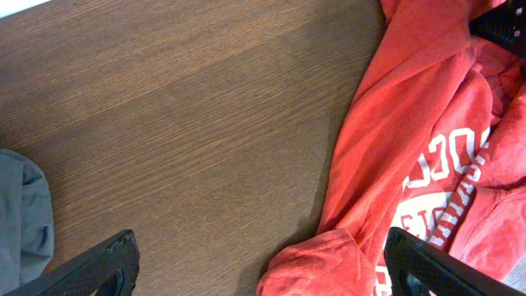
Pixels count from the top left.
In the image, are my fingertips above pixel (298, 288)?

Yes.

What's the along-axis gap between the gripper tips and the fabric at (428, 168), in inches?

Approx. 7.3 inches.

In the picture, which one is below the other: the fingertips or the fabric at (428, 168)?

The fingertips appear below the fabric at (428, 168) in the picture.

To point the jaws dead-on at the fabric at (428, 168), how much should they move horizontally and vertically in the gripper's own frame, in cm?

It's 18.4 centimetres right and 7.7 centimetres down in the gripper's frame.

